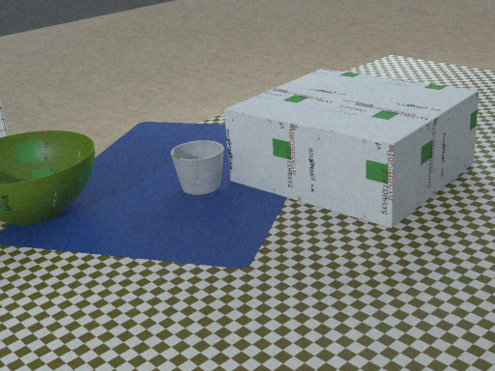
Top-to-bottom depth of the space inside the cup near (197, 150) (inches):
1.6 in
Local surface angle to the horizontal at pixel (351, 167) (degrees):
90°
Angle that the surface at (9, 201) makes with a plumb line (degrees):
20°
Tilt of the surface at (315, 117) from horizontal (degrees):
0°
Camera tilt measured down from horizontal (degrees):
25°
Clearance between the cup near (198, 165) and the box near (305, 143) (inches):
0.2 in
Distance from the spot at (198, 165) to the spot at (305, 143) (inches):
4.6 in
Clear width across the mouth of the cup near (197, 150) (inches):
2.1 in
